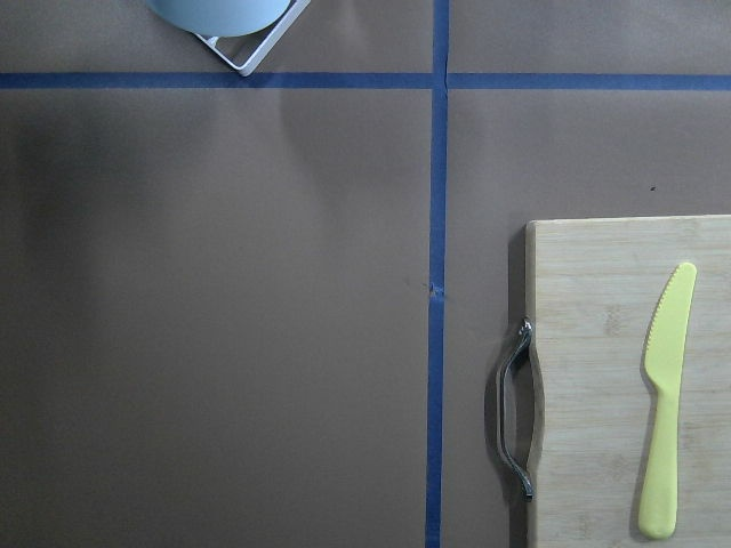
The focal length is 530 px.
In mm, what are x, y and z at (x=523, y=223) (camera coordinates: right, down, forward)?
(101, -35, 341)

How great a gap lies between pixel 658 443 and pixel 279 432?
24.2 cm

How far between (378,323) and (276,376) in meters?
0.075

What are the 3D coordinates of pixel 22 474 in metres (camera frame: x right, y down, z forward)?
(-0.228, 0.131, 0.351)

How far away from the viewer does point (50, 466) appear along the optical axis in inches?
13.80

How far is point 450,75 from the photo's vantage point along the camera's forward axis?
0.337 metres

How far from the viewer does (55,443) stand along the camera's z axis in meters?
0.350

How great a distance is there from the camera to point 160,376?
348 millimetres

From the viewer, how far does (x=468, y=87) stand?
33.7 centimetres

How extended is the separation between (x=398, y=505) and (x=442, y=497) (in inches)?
1.18

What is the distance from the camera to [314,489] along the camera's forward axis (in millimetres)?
351

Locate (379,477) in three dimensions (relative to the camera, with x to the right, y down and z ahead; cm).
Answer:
(0.9, 13.3, 35.1)

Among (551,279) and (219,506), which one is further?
(219,506)

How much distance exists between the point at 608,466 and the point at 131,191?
35.1 centimetres

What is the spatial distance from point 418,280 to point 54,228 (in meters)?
0.238

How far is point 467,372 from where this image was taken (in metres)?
0.347

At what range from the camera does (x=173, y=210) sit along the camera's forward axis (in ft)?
1.124

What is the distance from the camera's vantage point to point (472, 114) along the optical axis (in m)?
0.338

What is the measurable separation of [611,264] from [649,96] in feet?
0.363
